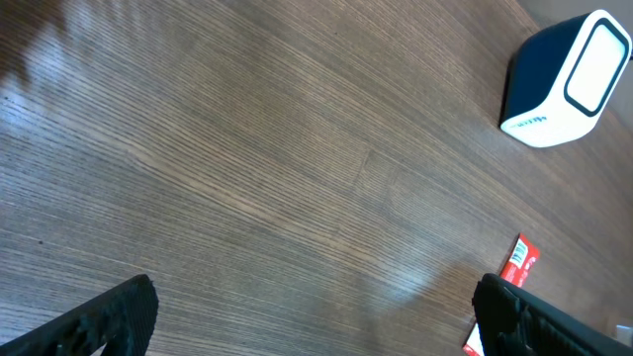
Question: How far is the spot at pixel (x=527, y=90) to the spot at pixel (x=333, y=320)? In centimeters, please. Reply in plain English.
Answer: The segment joining the spot at pixel (x=527, y=90) and the spot at pixel (x=333, y=320) has a length of 31.2 centimeters.

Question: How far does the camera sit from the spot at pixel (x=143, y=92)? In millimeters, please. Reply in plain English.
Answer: The z-distance from the camera to the spot at pixel (x=143, y=92) is 208 millimeters.

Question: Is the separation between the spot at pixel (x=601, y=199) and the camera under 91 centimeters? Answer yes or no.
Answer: yes

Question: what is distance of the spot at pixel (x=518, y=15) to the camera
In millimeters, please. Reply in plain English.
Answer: In camera coordinates, the spot at pixel (x=518, y=15) has a depth of 405 millimeters.

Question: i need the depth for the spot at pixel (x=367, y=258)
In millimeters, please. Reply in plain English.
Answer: The spot at pixel (x=367, y=258) is at a depth of 280 millimeters.

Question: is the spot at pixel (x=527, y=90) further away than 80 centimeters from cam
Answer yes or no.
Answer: no

